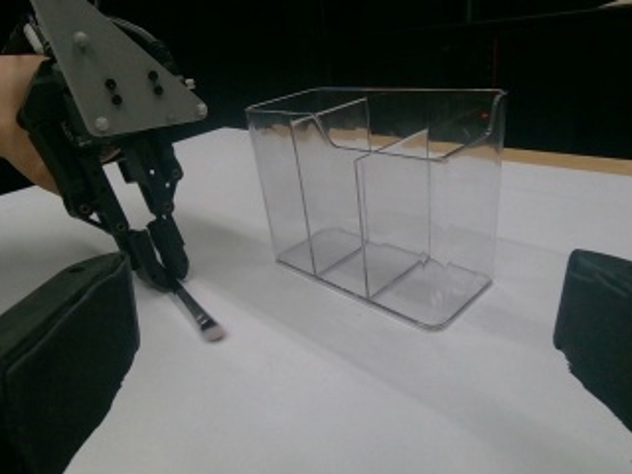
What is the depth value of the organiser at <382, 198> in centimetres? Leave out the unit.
19.3
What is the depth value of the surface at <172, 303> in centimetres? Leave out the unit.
25.8
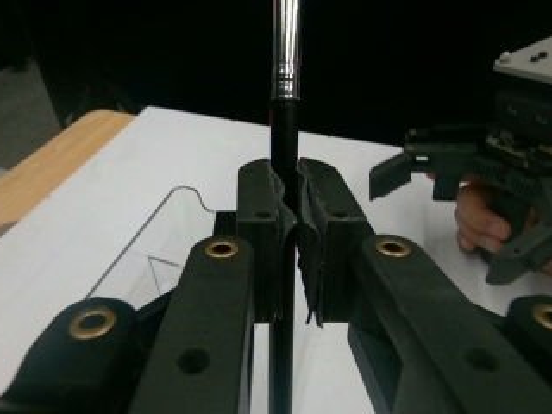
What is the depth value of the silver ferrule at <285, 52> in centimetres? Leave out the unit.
9.8
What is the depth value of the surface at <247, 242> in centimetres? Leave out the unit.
7.7
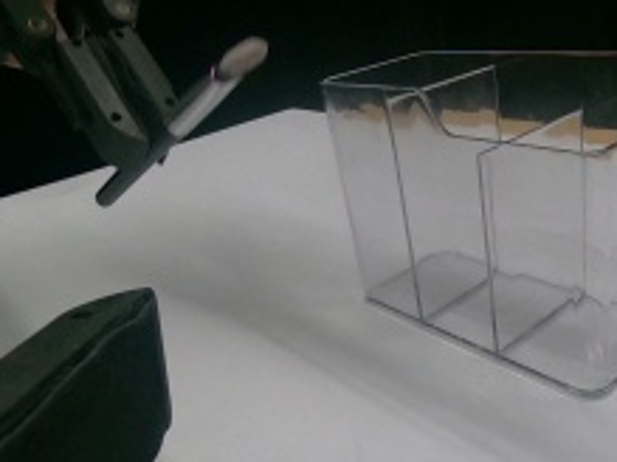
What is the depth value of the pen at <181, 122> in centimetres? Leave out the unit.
19.4
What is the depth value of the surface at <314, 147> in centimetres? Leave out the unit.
55.7
